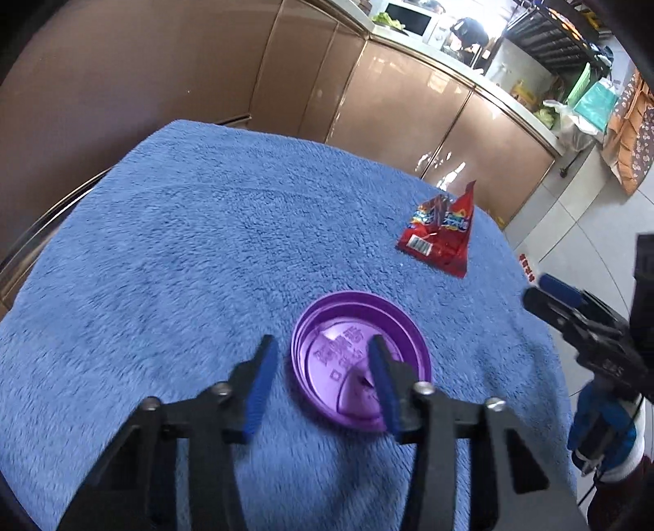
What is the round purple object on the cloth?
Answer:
It is a purple plastic lid.
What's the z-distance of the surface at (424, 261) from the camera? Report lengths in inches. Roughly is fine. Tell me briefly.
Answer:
9 in from the camera.
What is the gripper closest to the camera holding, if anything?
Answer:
It isn't holding anything; its jaws are open.
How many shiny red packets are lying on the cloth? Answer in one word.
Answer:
One
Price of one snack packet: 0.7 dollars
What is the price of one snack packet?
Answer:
0.7 dollars
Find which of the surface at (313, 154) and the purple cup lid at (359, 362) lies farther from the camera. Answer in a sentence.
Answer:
The surface at (313, 154) is farther.
